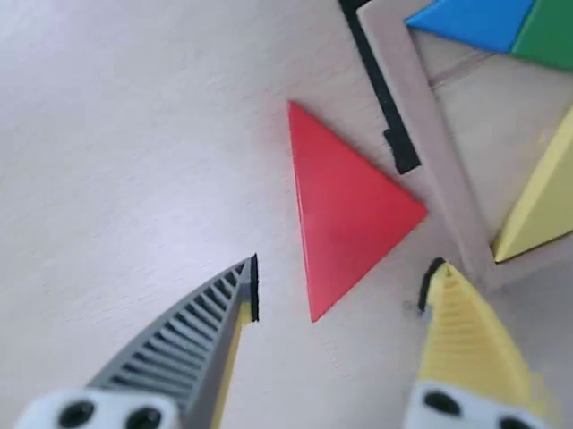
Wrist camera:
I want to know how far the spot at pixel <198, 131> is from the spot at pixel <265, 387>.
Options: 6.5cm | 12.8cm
12.8cm
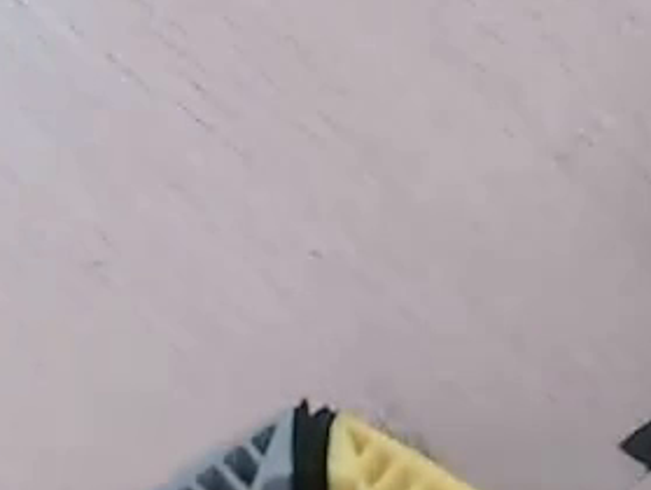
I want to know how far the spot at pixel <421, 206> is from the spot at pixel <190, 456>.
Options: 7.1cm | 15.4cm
7.1cm
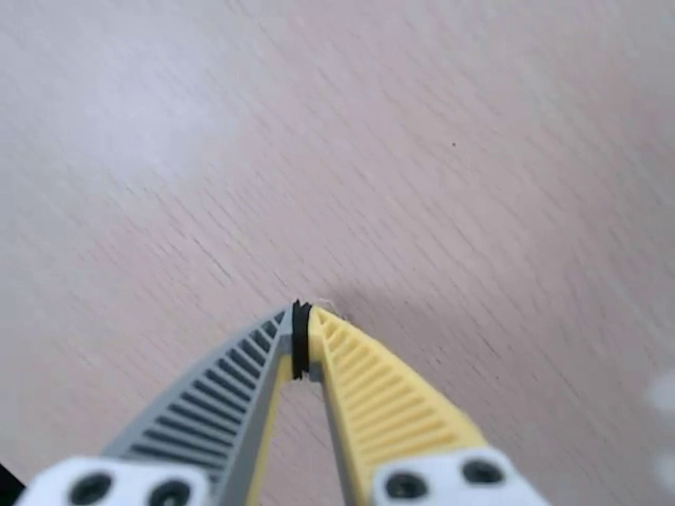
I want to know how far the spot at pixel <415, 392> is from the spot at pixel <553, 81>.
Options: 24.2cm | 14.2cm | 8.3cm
8.3cm
